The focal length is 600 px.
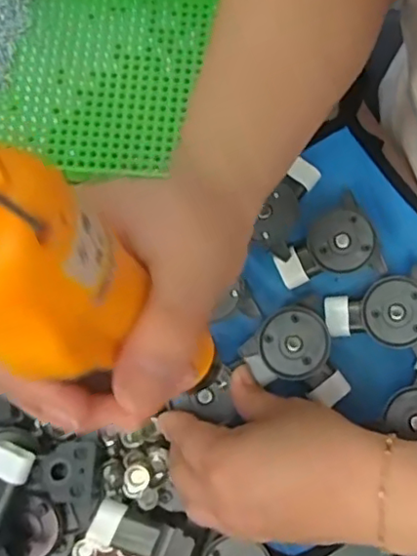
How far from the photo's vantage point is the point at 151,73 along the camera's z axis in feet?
1.378

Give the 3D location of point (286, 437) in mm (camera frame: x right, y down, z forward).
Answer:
(41, 78, 299)

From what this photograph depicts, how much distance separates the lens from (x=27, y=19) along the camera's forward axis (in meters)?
0.435

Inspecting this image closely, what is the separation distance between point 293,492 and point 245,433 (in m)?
0.037

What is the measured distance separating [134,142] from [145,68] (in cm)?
5.3

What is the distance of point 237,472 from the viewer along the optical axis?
29.9 centimetres

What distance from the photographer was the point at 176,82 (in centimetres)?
41.7

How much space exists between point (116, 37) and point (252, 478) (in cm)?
30.3

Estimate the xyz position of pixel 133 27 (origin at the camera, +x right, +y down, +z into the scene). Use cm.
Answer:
(-4.8, -17.2, 42.5)

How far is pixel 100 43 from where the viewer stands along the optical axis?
0.427m

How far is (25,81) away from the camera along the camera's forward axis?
1.409 feet

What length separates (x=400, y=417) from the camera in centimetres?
34.6

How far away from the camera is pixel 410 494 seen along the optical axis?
26.5 centimetres

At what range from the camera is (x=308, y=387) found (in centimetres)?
37.0

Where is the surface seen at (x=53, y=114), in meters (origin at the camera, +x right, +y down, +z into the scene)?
(-0.098, -0.110, 0.426)
